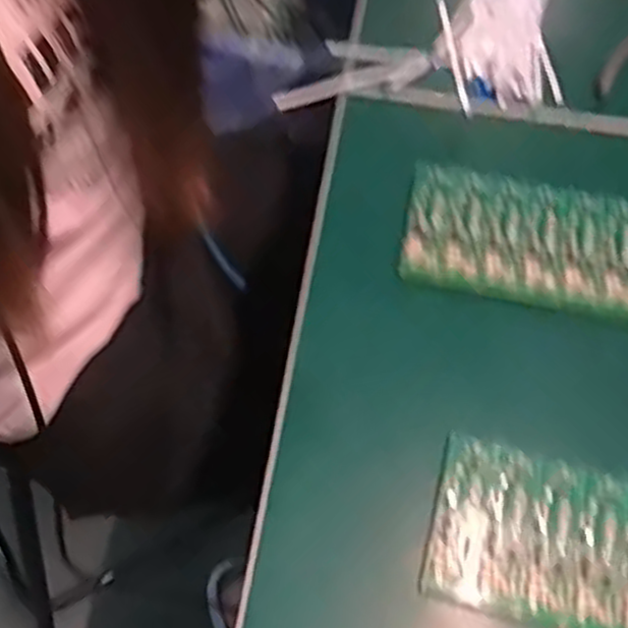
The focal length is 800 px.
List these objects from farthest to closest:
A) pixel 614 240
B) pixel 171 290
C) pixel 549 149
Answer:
pixel 171 290, pixel 549 149, pixel 614 240

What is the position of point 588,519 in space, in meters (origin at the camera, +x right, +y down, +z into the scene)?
(0.131, 0.099, 0.384)

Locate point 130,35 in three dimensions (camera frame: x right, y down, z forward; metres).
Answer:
(-0.108, -0.160, 0.491)

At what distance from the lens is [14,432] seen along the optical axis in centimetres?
58.9

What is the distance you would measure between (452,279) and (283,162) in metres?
0.336

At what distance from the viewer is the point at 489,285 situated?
45.5 centimetres

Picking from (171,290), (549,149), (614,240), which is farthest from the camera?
(171,290)

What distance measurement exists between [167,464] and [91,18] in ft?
1.049

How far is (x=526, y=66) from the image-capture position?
566 millimetres

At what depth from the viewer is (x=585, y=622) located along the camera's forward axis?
1.165ft

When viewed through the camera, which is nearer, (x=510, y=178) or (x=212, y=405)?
(x=510, y=178)

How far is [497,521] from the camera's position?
0.376 m

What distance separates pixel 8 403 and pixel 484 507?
0.362 metres

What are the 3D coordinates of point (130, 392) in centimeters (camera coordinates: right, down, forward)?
(-13.8, 5.9, 59.1)

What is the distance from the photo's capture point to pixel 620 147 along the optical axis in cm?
53.3

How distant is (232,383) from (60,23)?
27.0 centimetres

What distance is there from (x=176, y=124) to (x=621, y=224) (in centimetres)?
28.0

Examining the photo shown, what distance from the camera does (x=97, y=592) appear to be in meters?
0.985

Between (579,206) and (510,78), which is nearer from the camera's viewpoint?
(579,206)

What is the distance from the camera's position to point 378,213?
0.492 metres

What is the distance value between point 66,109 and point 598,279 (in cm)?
33.1

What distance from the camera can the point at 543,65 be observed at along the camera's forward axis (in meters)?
0.566
